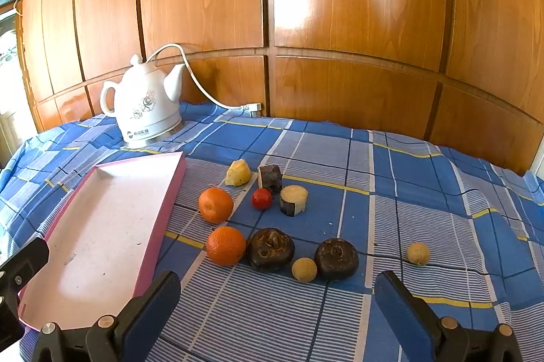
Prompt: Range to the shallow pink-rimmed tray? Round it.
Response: 25 centimeters

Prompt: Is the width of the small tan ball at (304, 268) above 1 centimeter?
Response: yep

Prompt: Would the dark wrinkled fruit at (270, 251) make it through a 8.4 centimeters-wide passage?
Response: yep

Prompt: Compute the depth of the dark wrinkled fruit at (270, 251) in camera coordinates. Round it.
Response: 22 centimeters

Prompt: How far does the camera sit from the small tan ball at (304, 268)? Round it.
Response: 21 centimeters

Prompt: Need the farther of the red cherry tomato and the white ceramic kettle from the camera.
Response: the white ceramic kettle

